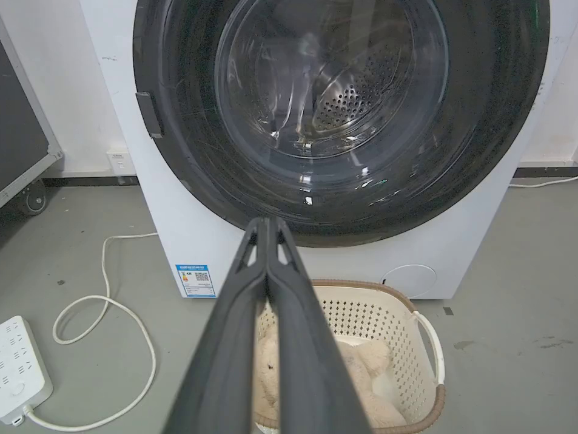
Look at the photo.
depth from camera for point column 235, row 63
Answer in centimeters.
40
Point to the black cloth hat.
Not in this picture.
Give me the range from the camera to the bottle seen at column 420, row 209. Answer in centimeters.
Not in the image.
